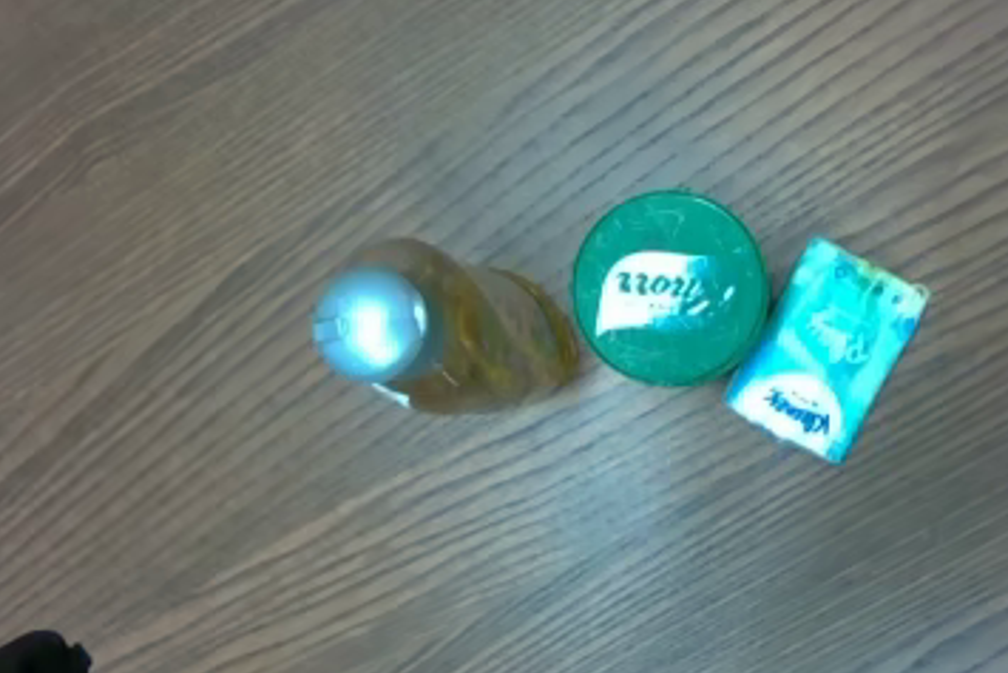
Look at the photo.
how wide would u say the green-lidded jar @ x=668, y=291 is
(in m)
I'd put it at 0.064 m.
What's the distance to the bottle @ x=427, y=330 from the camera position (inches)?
Maybe 9.3 in.
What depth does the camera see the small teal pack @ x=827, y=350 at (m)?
Looks like 0.346 m.
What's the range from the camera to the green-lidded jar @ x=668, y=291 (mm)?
297 mm.
